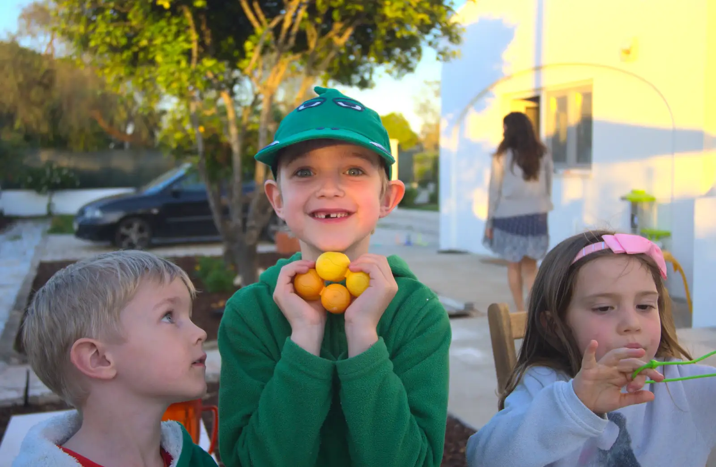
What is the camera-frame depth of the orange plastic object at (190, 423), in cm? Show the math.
Opposite edges: (167, 407), (216, 442)
Physical size across the line of sight ≈ 20.5 cm
Size in pixels = √((216 - 167)² + (442 - 407)²) = 60 px
Focal length ≈ 640 px
Distance = focal length · physical size / size in pixels = 640 · 20.5 / 60 = 218.7 cm
